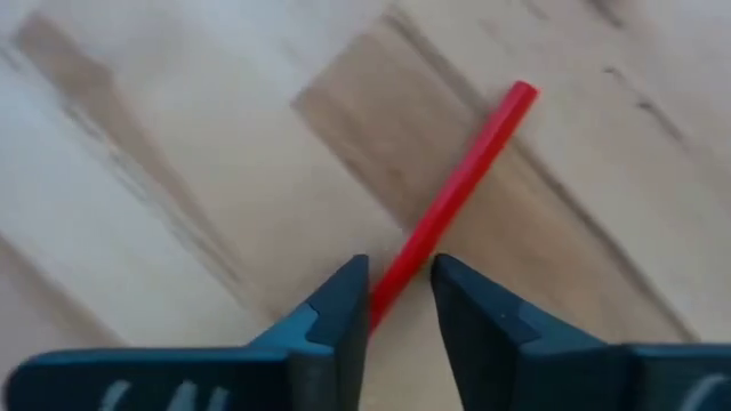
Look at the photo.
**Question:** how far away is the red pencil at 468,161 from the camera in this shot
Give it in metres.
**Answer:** 0.101 m

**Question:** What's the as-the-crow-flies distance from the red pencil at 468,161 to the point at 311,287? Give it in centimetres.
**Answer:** 5.8 cm

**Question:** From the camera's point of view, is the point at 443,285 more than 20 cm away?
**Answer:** no

